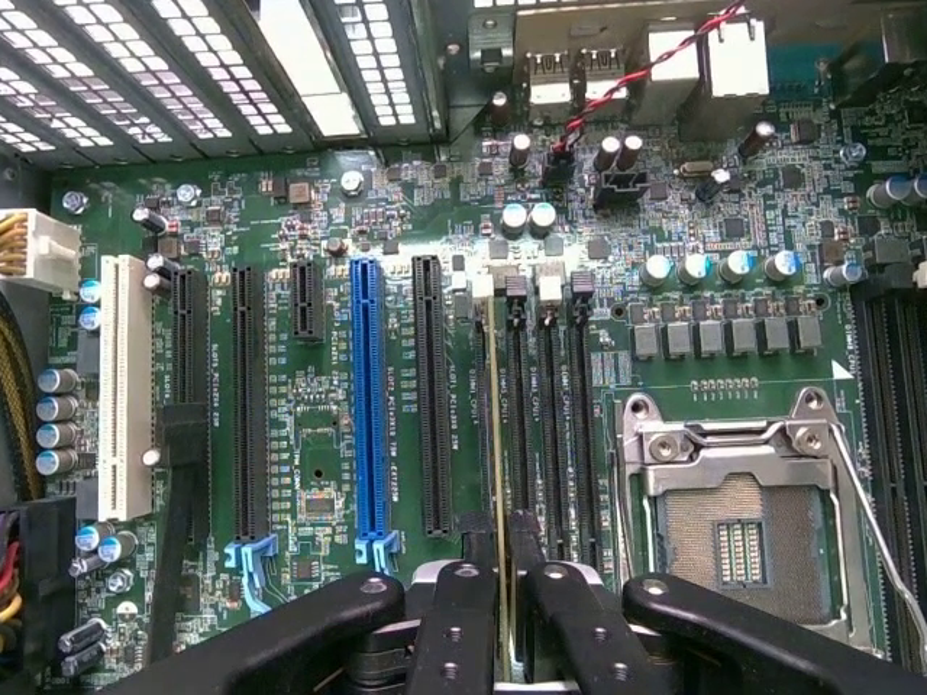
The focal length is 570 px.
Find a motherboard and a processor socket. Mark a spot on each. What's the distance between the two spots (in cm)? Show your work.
Motherboard: at (317, 465), depth ≈ 19.1 cm
Processor socket: at (740, 535), depth ≈ 18.1 cm
Offset in the image plane ≈ 13.9 cm
Depth offset = 19.1 - 18.1 = 1.0 cm
Total distance = sqrt(offset in the image plane^2 + depth offset^2) = sqrt(13.9^2 + 1.0^2) = 13.9 cm
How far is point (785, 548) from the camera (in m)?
0.179
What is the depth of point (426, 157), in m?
0.200
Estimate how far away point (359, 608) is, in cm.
9.3
